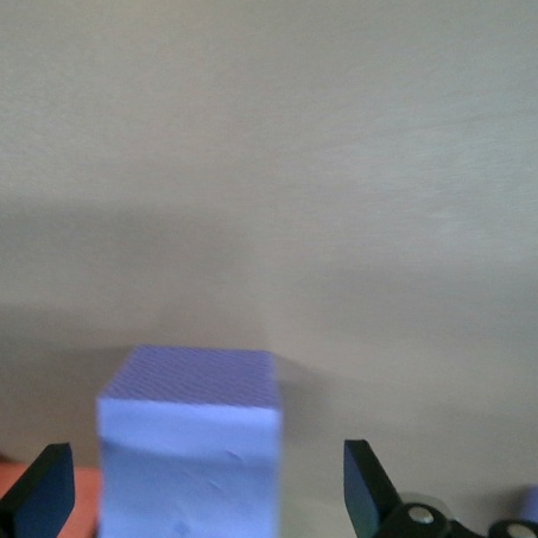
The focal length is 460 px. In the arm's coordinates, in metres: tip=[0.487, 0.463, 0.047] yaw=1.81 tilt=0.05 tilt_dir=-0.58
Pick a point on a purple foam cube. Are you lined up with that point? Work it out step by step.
Purple foam cube: at (190, 417)
Spot straight below the gripper: (208, 449)
Gap right in the picture ≈ -0.004 m
Gap up in the picture ≈ 0.016 m
Picture right, in the arm's axes = (cos(yaw), sin(yaw)) = (cos(1.81), sin(1.81)) = (-0.237, 0.972)
Picture up, in the arm's axes = (-sin(yaw), cos(yaw)) = (-0.972, -0.237)
Move = gap right × picture right + gap up × picture up = -0.004 × (-0.237, 0.972) + 0.016 × (-0.972, -0.237) = (-0.015, -0.008) m
New position = tip + move = (0.487, 0.463) + (-0.015, -0.008) = (0.472, 0.455) m
Distance to move = √((-0.015)² + (-0.008)²) = 0.017 m
Lined up (within 0.02 m)? 0.017 < 0.02, so yes
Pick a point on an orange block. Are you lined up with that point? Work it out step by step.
Orange block: at (87, 485)
Spot straight below the gripper: (208, 449)
Gap right in the picture ≈ -0.061 m
Gap up in the picture ≈ -0.041 m
Picture right, in the arm's axes = (cos(yaw), sin(yaw)) = (cos(1.81), sin(1.81)) = (-0.237, 0.972)
Picture up, in the arm's axes = (-sin(yaw), cos(yaw)) = (-0.972, -0.237)
Move = gap right × picture right + gap up × picture up = -0.061 × (-0.237, 0.972) + (-0.041) × (-0.972, -0.237) = (0.054, -0.050) m
New position = tip + move = (0.487, 0.463) + (0.054, -0.050) = (0.541, 0.413) m
Distance to move = √(0.054² + (-0.050)²) = 0.074 m
Lined up (within 0.02 m)? 0.074 ≥ 0.02, so no
